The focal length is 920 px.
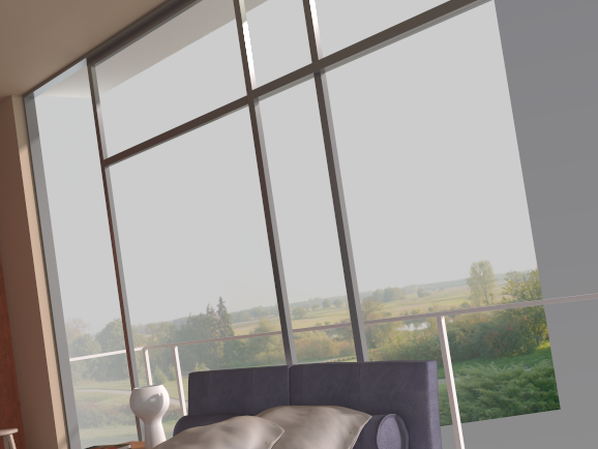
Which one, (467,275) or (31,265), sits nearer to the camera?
(31,265)

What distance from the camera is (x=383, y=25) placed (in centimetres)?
2459

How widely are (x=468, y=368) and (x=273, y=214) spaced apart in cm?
1973

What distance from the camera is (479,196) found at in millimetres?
24245

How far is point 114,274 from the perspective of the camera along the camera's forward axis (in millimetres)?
23712

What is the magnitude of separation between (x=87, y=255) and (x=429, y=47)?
1052 centimetres

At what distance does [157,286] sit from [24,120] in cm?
1693

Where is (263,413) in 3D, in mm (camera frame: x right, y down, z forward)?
(-161, 853, 4108)

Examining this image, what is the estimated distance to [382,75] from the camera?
2447 cm

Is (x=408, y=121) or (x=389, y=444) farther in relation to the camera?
(x=408, y=121)

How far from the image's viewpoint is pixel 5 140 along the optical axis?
7.13 metres

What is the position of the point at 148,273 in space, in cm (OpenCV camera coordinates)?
(-393, 128, 2375)

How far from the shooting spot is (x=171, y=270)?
936 inches

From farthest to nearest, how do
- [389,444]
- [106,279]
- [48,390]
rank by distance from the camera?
[106,279], [48,390], [389,444]

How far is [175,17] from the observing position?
5630 mm

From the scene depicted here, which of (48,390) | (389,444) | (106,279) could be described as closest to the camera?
(389,444)

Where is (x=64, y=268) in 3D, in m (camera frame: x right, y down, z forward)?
(-6.14, 1.15, 23.69)

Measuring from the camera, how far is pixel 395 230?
79.0 feet

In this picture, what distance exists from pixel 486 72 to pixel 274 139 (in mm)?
5812

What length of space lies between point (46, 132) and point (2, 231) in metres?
17.5

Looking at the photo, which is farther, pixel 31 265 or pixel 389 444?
pixel 31 265

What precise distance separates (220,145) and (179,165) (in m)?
1.20

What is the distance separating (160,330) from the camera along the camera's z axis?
77.5 ft
